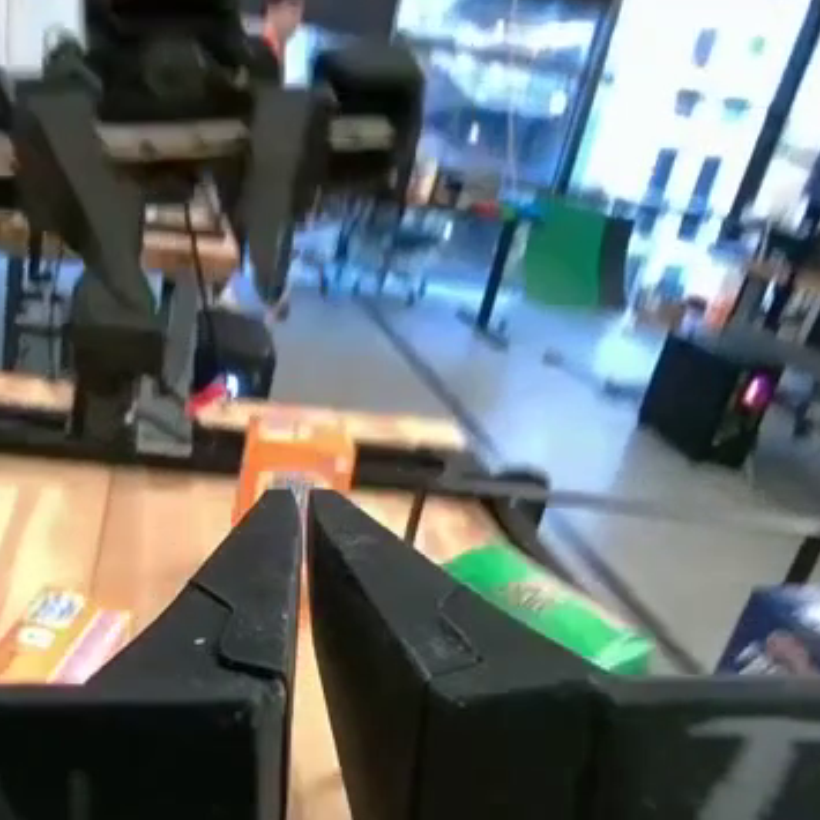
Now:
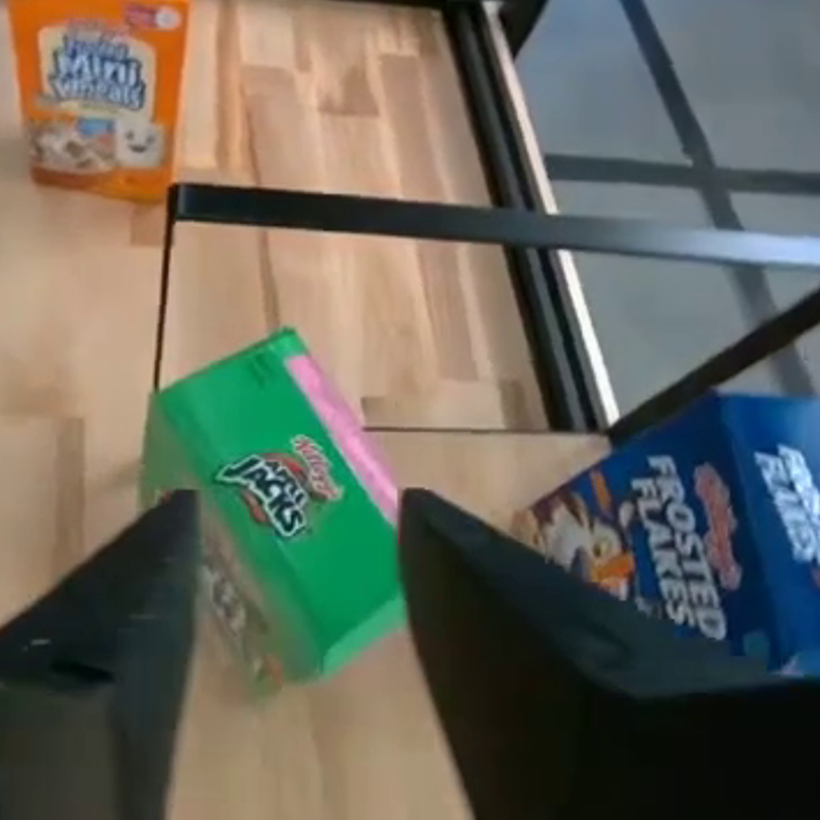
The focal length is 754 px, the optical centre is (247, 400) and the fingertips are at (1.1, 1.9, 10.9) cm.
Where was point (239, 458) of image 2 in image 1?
[504, 584]
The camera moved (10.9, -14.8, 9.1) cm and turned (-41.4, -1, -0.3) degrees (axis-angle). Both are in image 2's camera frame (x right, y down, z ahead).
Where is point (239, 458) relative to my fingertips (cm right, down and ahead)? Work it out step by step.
In image 1: (504, 584)
Lens distortion: small
Corrected for the turn = (504, 584) rotated by (41.4, 1, 0.3) degrees = (545, 5)
Parallax in y = 5 - 458 = -453 px
Pixels from centre = 5 - 400 = -395 px
Depth = (focal length · move down - pixels from centre · move ahead) / parallax = (754 · (-14.8) - (-395) · 9.1) / (-453) = (-11159.2 - (-3594.5)) / (-453) = -7564.7 / (-453) = 16.7 cm
Right of the camera = (x - centre x) · depth / focal length = (239 - 247) · 16.7 / 754 = -0.2 cm
Down from the camera = (y - centre y) · depth / focal length = (458 - 400) · 16.7 / 754 = 1.3 cm
Offset = (right, down, depth) - fingertips = (-0.2, 1.3, 16.7) - (1.1, 1.9, 10.9) = (-1.3, -0.6, 5.8) cm
Is that point where the fingertips would close? no
